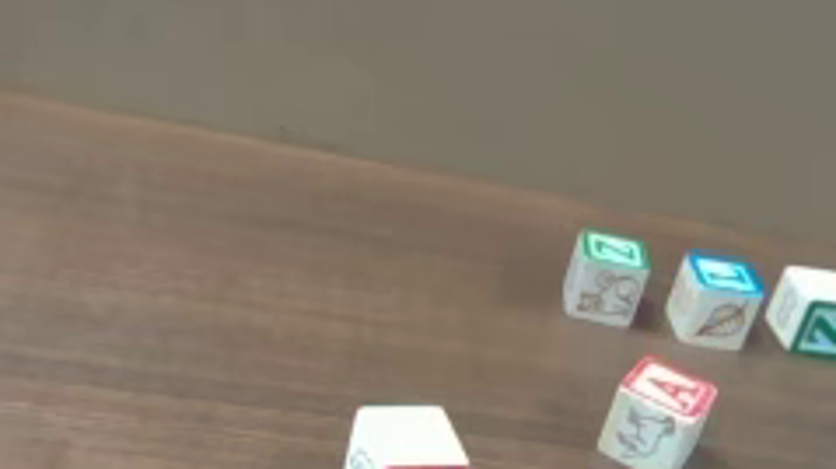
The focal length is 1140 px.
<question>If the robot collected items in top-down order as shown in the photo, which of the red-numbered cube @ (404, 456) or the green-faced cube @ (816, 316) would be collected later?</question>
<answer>the red-numbered cube</answer>
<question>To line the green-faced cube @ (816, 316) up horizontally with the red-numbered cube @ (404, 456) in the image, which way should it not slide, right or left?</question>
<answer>right</answer>
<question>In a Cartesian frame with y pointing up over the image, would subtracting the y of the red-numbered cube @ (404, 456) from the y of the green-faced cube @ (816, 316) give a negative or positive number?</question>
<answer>positive</answer>
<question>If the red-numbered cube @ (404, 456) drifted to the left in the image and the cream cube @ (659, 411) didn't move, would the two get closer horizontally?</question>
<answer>no</answer>
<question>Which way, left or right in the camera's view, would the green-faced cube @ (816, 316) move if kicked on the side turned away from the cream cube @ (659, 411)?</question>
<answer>left</answer>
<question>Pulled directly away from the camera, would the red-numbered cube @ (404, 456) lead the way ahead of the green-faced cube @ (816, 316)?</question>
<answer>no</answer>
